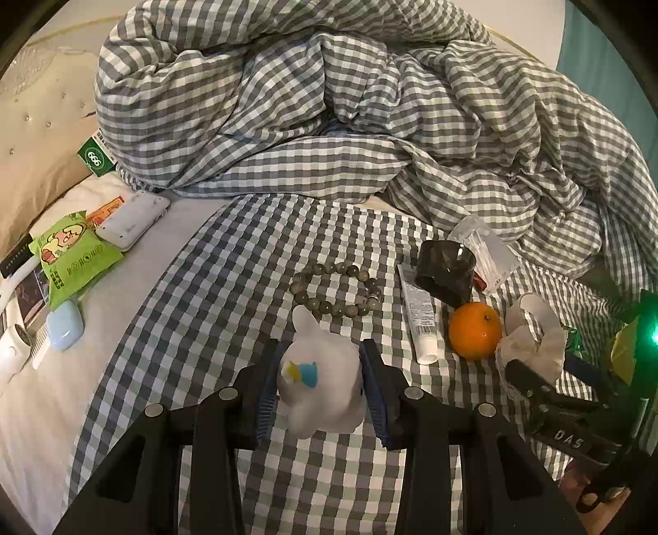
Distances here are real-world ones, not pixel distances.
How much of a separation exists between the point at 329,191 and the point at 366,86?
0.16 m

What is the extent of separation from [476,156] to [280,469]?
0.41 metres

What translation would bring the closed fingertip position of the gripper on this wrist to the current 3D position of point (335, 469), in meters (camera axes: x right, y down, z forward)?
(0.011, 0.091, 0.007)

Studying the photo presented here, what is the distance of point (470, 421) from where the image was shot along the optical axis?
60mm

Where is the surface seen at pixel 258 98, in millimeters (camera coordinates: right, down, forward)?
(-71, -212, 233)

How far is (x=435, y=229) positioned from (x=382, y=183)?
0.310 feet

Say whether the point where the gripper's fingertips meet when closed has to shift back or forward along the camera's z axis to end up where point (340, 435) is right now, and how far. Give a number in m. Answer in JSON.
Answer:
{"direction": "forward", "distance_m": 0.022}

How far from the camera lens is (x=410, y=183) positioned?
0.31 m

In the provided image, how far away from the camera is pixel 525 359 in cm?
15.9

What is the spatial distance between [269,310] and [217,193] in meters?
0.18

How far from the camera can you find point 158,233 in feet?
0.86

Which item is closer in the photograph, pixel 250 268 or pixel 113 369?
pixel 113 369

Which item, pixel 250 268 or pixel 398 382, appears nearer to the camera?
pixel 398 382

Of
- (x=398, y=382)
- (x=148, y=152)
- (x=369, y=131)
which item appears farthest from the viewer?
(x=369, y=131)

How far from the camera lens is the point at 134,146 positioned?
0.19 m

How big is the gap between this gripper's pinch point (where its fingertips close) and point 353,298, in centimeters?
11.5

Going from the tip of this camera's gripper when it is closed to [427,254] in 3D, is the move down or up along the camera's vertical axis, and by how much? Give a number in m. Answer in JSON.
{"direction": "up", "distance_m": 0.062}

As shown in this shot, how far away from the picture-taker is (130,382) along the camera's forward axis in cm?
14.1

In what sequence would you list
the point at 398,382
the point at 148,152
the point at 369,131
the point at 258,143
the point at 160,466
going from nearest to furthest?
the point at 160,466, the point at 398,382, the point at 148,152, the point at 258,143, the point at 369,131

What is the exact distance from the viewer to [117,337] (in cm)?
17.0

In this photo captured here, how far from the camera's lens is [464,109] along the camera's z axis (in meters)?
0.23

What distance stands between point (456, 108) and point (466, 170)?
0.10m

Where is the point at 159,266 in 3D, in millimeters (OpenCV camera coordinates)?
(-169, -17, 230)

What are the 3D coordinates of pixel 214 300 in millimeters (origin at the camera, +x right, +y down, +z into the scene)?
(-91, 16, 207)

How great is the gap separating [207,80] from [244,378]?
0.28m

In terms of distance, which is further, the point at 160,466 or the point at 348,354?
the point at 348,354

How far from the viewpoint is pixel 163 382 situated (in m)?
0.15
